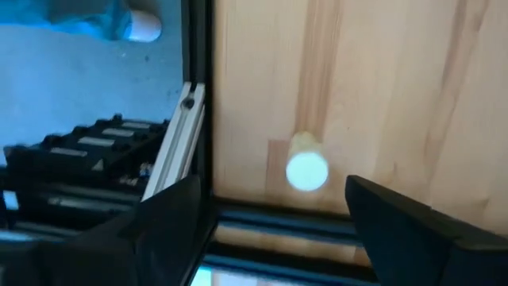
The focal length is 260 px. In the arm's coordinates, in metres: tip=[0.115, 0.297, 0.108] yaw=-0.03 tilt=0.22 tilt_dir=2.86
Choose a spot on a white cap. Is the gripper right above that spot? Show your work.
White cap: pixel (307, 164)
Spot straight below the gripper: (294, 122)
Error right in the picture ≈ 0.012 m
Error up in the picture ≈ -0.011 m
Picture right, in the arm's axes = (cos(yaw), sin(yaw)) = (cos(-0.03), sin(-0.03)) = (1.000, -0.030)
Picture up, in the arm's axes = (-sin(yaw), cos(yaw)) = (0.030, 1.000)
Move = error right × picture right + error up × picture up = 0.012 × (1.000, -0.030) + (-0.011) × (0.030, 1.000) = (0.012, -0.011) m
New position = tip + move = (0.115, 0.297) + (0.012, -0.011) = (0.127, 0.286) m
Length of the move = √(0.012² + (-0.011)²) = 0.016 m
Lined up (within 0.02 m)? 0.016 < 0.02, so yes
